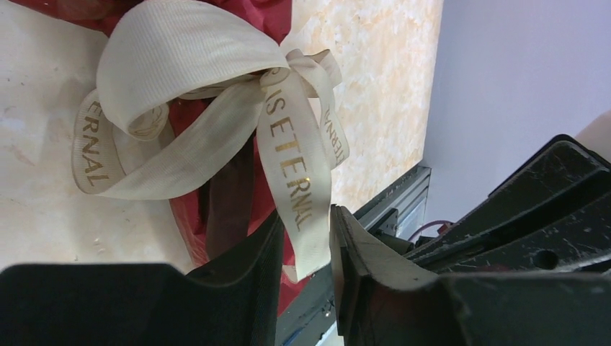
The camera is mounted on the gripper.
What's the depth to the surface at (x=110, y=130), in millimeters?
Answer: It's about 162 mm away.
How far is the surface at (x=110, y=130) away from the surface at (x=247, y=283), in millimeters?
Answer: I'd say 143 mm.
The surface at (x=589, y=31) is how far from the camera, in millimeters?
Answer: Estimated at 496 mm.
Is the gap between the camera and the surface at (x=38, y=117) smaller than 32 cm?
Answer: yes
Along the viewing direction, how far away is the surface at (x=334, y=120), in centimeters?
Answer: I'd say 21.4 cm.
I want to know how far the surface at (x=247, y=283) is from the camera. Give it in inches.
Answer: About 2.4 in.
